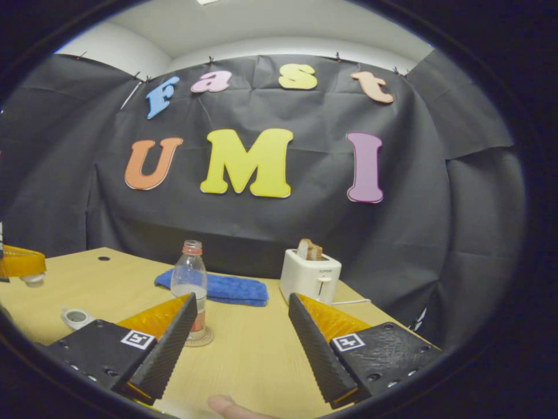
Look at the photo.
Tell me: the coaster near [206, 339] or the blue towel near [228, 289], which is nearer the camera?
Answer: The coaster.
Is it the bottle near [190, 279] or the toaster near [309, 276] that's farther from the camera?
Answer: The toaster.
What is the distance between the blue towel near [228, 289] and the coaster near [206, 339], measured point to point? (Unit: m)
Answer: 0.224 metres.
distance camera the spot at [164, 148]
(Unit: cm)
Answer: 78.4 centimetres.
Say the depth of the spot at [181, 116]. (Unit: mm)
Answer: 805 millimetres.
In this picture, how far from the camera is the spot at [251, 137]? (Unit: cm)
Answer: 73.4 centimetres.
